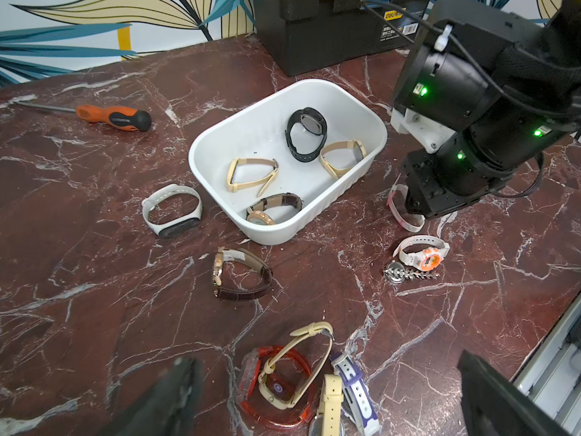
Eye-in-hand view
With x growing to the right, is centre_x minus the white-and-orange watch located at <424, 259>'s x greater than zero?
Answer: No.
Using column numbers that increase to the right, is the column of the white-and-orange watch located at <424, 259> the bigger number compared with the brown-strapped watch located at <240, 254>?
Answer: Yes.
